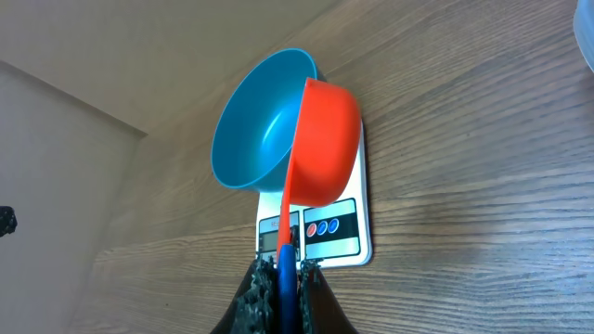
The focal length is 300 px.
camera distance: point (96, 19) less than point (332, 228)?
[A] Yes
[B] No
[B] No
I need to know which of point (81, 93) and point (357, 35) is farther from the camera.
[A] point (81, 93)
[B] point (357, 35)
[A] point (81, 93)
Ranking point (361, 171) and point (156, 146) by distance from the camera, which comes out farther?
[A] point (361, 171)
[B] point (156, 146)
[B] point (156, 146)
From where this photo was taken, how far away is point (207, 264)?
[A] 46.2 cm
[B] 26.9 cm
[A] 46.2 cm
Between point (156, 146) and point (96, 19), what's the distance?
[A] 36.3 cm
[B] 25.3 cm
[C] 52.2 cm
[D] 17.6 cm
[A] 36.3 cm
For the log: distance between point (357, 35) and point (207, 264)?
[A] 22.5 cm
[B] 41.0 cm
[B] 41.0 cm
